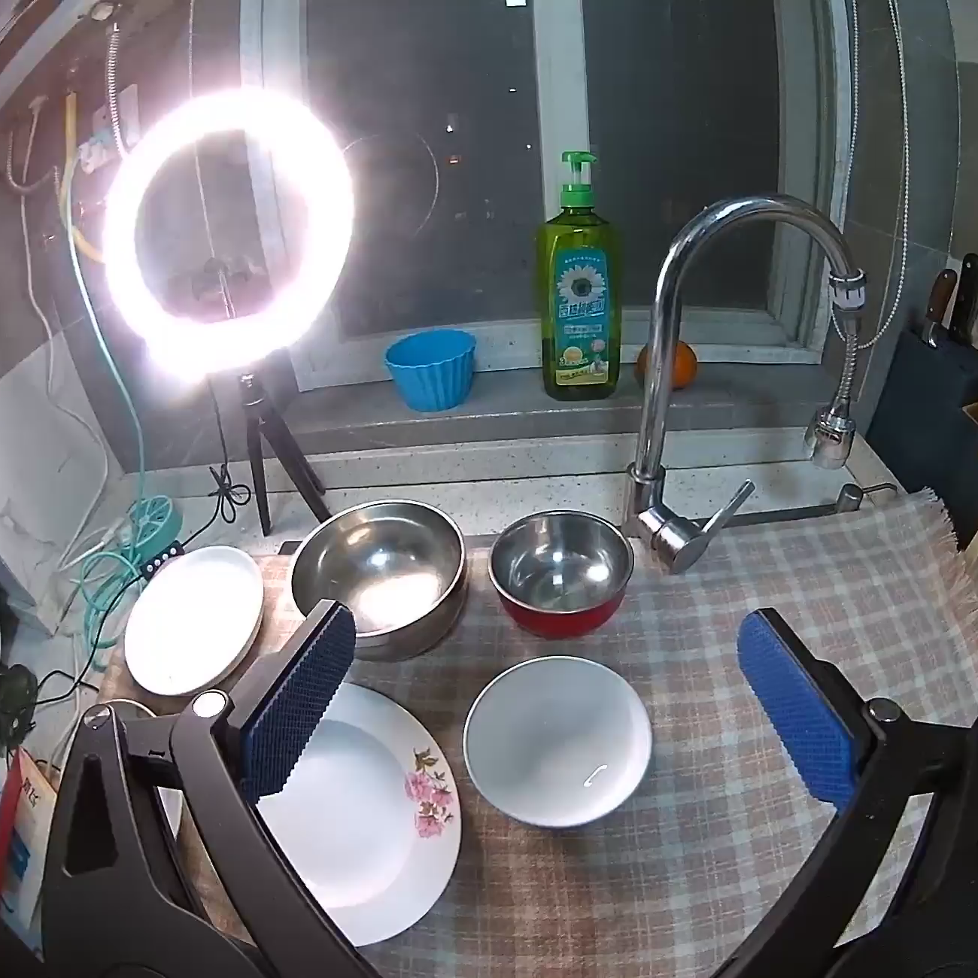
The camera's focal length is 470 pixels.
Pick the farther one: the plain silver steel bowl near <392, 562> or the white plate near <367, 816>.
plain silver steel bowl

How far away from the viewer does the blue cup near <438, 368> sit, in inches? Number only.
19.3

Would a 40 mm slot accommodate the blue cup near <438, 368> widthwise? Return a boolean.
false

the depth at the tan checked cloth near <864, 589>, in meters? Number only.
0.361

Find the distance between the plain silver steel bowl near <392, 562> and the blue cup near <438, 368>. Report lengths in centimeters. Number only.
22.2

